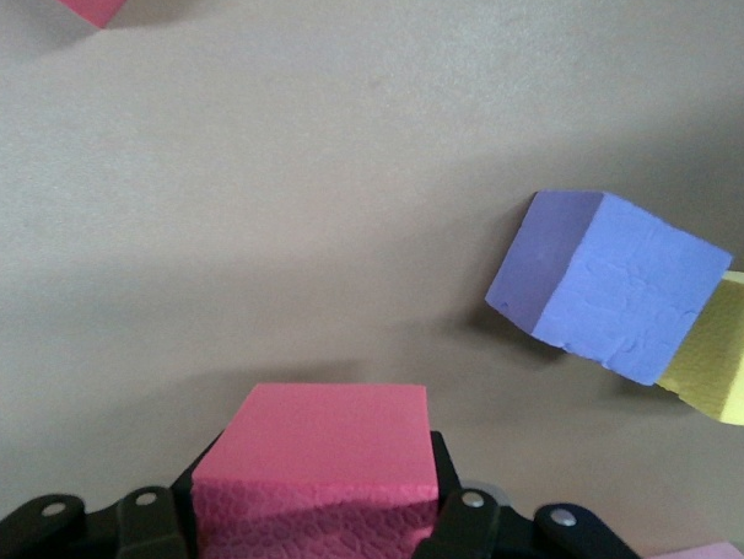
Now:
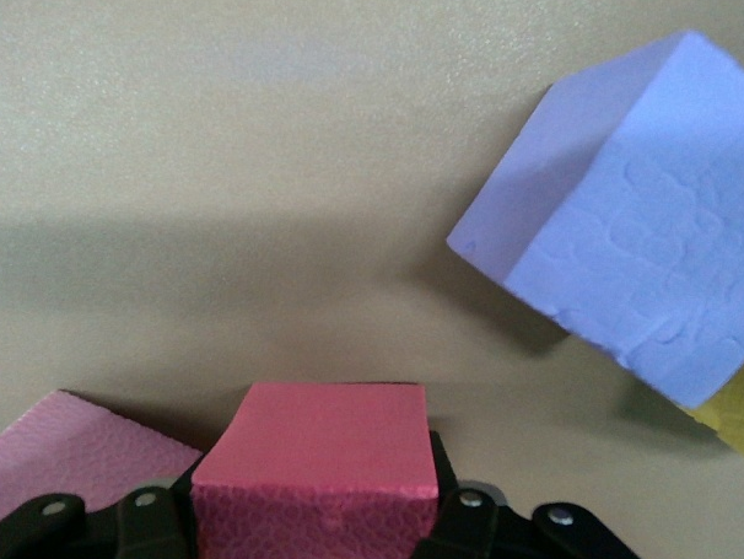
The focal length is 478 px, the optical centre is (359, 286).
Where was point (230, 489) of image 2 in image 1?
moved
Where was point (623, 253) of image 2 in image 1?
[594, 308]
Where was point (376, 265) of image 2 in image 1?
[440, 321]
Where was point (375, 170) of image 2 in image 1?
[431, 262]
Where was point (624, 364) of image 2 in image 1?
[606, 367]
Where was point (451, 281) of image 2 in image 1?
[490, 323]
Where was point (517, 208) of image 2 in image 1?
[530, 284]
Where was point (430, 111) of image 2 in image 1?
[461, 220]
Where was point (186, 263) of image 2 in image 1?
[316, 340]
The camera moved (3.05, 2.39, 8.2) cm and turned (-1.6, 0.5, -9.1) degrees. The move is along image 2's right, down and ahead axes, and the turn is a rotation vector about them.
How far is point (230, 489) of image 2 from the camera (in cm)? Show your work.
Same point in image 1: it moved, so can't triangulate
Estimated depth ~ 11.3 cm
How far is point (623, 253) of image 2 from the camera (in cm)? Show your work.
Same point in image 1: (594, 308)
Lens distortion: small
Without the rotation = (594, 308) rotated by (1.6, -0.5, 9.1) degrees = (583, 331)
Shift in y = 331 - 253 = 78 px
Pixels from centre = 331 - 286 = 45 px
Depth = (focal length * move down - pixels from centre * move ahead) / shift = (478 * 2.39 - 45 * 8.2) / 78 = (1142.42 - 369) / 78 = 773.42 / 78 = 9.9 cm
